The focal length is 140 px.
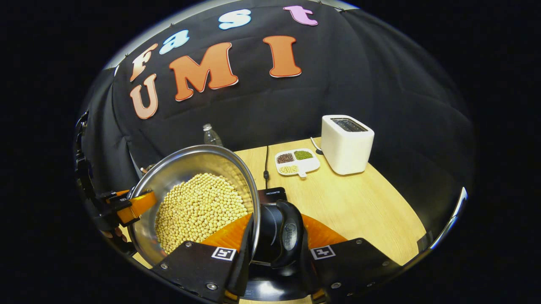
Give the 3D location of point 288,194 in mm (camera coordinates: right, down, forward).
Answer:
(50, 129, 370)

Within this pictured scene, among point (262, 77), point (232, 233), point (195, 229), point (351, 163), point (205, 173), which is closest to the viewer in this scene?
point (232, 233)

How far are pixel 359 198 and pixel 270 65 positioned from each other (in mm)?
679

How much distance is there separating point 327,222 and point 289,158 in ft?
1.034

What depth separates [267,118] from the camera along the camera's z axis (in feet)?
2.166

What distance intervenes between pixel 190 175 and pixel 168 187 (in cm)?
6.1

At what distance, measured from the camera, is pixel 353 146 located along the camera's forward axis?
31.4 cm

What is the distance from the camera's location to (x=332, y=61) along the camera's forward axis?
471 mm

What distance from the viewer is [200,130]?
2.167 feet

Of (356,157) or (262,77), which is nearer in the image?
(356,157)

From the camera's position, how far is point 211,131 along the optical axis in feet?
1.472

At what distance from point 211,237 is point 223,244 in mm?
14

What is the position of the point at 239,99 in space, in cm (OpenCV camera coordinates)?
(-15.0, -30.2, 58.6)

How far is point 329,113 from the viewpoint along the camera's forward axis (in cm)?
65.7

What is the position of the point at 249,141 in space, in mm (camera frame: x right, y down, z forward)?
(-121, -84, 734)

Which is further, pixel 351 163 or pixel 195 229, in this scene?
pixel 351 163

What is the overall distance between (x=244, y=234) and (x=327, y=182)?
0.346 meters

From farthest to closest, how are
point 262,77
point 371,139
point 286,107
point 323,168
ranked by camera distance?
point 286,107 → point 262,77 → point 323,168 → point 371,139

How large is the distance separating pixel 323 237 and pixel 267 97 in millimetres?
644

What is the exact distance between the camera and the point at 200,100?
1.833ft

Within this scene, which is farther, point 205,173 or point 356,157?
point 356,157

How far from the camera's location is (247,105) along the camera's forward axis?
0.612 metres

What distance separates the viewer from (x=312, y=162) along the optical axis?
0.463 metres
